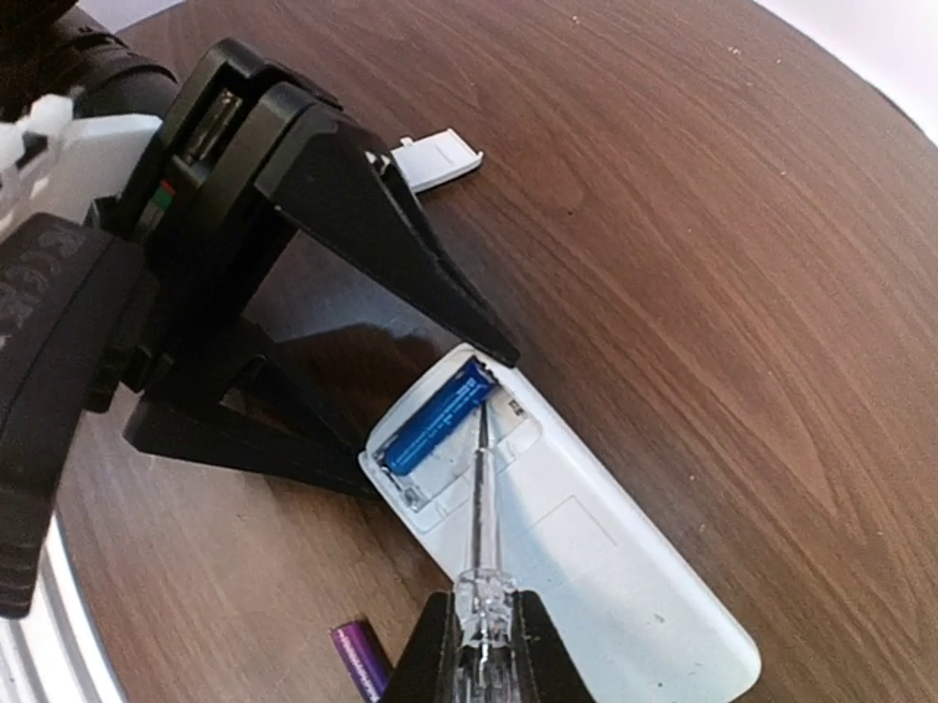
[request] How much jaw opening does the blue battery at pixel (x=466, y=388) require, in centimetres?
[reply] About 1 centimetre.
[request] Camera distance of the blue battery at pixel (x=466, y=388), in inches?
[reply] The blue battery at pixel (x=466, y=388) sits about 5 inches away.
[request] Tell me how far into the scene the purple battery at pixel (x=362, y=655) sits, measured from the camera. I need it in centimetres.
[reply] About 13 centimetres from the camera.
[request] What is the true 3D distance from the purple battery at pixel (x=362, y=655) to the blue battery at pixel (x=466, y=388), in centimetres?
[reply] That's roughly 9 centimetres.
